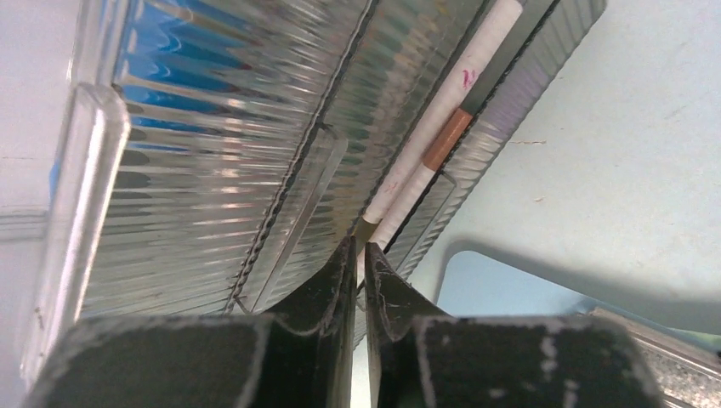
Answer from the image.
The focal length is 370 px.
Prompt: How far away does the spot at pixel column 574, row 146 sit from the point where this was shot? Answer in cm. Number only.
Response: 15.6

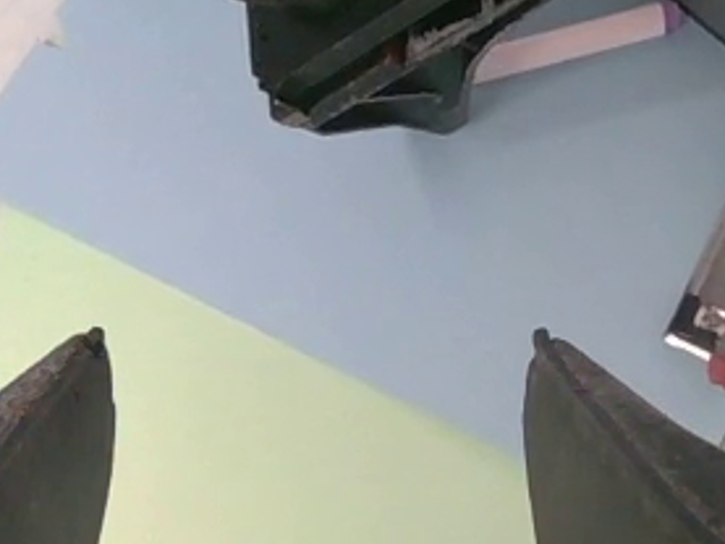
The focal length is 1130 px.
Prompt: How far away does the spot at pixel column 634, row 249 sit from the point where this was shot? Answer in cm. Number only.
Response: 40.4

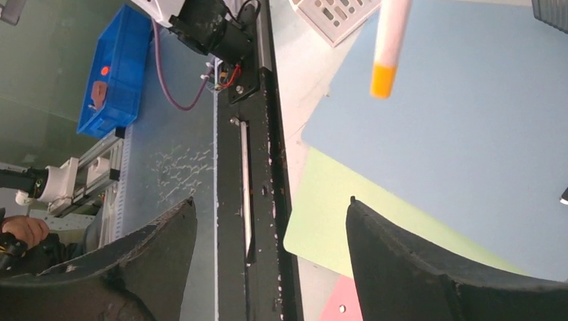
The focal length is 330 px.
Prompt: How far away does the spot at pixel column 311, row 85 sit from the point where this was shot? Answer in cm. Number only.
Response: 47.6

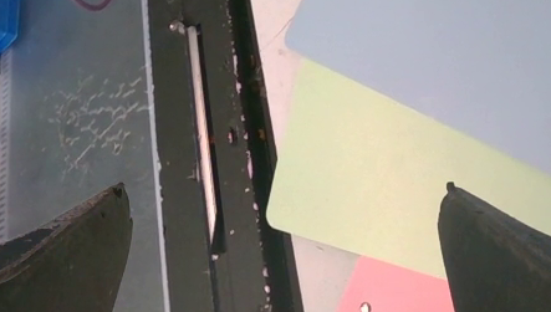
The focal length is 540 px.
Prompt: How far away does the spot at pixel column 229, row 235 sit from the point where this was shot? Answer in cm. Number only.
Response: 45.9

